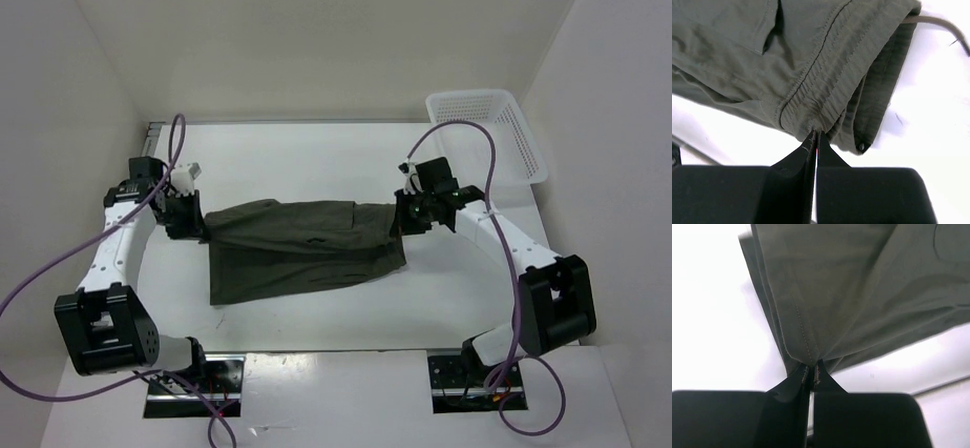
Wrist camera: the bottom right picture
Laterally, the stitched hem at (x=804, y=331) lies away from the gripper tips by 1.6 cm to the left.
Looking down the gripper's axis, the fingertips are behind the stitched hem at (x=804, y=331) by 7.9 cm.
